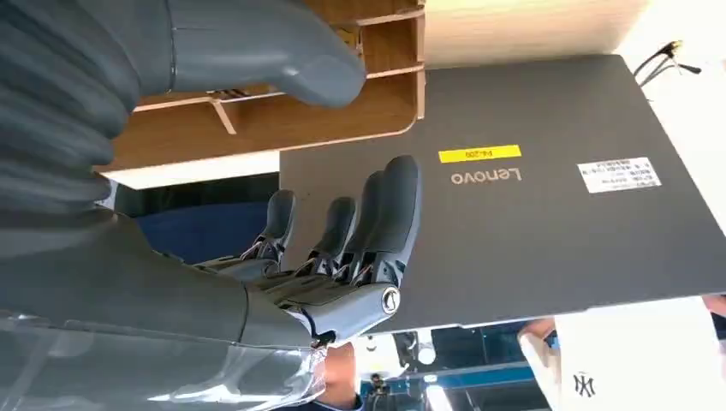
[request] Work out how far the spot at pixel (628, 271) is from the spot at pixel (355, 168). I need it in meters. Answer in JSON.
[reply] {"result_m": 0.231}
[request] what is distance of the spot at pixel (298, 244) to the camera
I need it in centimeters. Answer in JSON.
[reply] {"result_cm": 29.8}
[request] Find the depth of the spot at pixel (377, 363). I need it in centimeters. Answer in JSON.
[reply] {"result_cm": 190.0}
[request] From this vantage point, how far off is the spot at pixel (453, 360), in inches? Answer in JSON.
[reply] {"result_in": 206.4}
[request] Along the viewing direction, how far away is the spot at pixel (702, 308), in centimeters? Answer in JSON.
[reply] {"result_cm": 88.4}
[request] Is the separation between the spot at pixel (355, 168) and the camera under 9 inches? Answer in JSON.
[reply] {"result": false}
